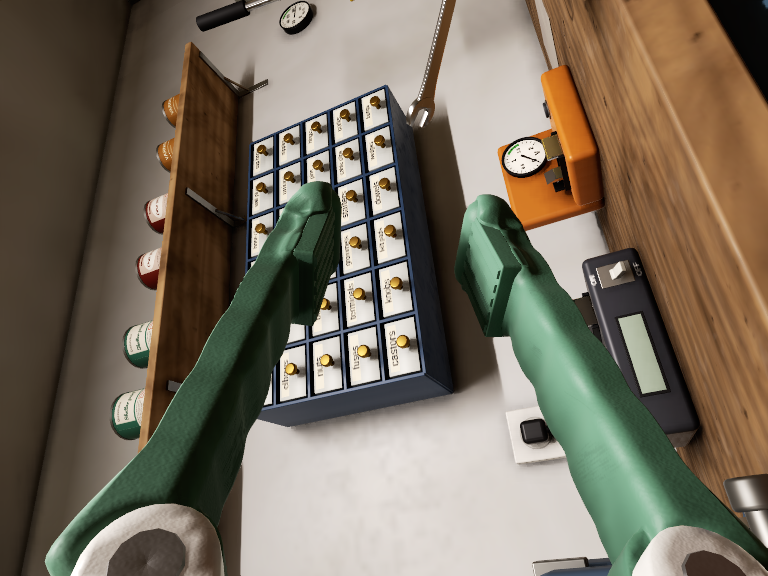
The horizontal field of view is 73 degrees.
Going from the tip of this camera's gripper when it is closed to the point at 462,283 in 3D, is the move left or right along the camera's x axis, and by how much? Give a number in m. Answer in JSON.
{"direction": "right", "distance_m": 0.022}

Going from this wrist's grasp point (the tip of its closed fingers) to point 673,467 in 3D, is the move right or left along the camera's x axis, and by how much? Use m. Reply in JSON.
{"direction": "right", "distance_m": 0.045}

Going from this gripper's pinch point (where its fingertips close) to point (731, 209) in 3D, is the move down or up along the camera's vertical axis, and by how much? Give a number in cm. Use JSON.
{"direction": "up", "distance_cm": 2.1}

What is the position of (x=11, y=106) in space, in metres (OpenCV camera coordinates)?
(-1.078, -0.525, 1.488)

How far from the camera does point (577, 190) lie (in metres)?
0.71

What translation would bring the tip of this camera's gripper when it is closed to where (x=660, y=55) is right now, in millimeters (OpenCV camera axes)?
(161, -121, 133)

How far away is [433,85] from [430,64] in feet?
0.07

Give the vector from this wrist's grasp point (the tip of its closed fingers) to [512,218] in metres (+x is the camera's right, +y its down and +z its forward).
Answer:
(0.035, -0.004, -0.015)

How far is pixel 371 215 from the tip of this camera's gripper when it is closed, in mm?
814

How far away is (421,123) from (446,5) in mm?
96

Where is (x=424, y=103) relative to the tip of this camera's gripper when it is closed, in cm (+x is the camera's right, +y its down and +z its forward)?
(2.9, -13.7, 25.8)

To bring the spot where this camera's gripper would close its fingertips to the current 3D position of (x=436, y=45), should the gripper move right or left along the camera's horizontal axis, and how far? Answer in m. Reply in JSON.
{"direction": "right", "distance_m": 0.036}

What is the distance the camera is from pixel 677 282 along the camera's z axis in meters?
0.40

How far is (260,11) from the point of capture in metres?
1.68

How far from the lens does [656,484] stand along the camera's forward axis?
8.6 cm

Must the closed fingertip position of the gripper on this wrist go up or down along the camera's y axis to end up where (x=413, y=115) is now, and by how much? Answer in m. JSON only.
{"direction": "up", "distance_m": 0.127}

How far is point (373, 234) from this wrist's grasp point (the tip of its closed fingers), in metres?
0.79

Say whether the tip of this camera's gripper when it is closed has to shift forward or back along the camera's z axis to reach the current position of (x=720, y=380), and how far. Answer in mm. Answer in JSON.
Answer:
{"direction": "forward", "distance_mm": 179}

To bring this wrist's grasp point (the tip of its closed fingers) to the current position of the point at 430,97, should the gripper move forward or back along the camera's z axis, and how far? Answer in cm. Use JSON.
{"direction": "forward", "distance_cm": 25.9}
